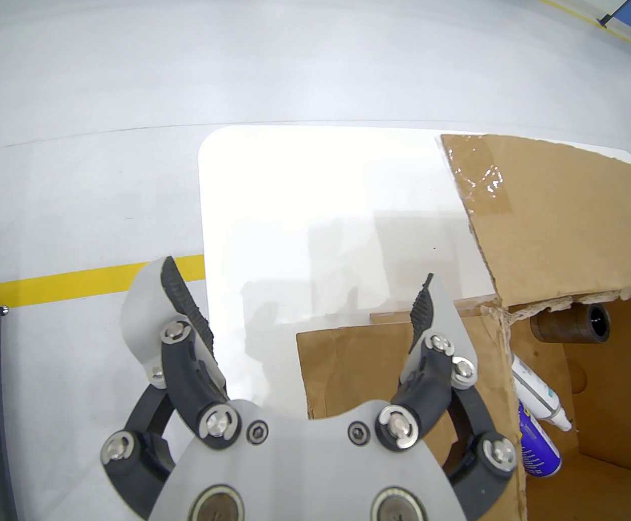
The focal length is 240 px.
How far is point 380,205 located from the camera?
0.319m

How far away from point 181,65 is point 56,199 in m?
0.806

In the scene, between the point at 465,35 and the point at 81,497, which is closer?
the point at 81,497

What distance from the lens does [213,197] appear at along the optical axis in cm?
27.2

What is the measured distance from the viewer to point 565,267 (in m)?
0.144

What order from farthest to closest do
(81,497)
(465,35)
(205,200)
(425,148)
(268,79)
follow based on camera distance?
(465,35)
(268,79)
(81,497)
(425,148)
(205,200)

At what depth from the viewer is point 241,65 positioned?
112.1 cm

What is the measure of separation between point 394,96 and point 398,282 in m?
1.345

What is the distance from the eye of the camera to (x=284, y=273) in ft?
0.882

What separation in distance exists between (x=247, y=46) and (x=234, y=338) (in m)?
1.501

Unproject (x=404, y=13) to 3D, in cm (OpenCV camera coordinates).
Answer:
(59.0, -162.9, 151.1)

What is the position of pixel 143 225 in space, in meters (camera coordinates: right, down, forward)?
(-0.644, -0.132, 0.858)

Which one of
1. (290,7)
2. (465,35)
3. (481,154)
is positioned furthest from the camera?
(465,35)

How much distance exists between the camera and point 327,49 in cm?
126.2

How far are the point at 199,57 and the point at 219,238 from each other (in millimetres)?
1337

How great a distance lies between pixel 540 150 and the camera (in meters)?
0.172

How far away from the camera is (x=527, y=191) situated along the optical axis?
0.156 metres

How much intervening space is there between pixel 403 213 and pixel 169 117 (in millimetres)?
1128

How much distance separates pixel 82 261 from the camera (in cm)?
78.0

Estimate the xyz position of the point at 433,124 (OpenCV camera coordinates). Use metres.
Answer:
(0.619, -0.708, 1.257)

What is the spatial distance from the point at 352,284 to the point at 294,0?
6.217 ft

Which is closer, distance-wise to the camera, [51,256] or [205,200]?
[205,200]

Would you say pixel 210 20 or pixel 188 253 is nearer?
pixel 188 253
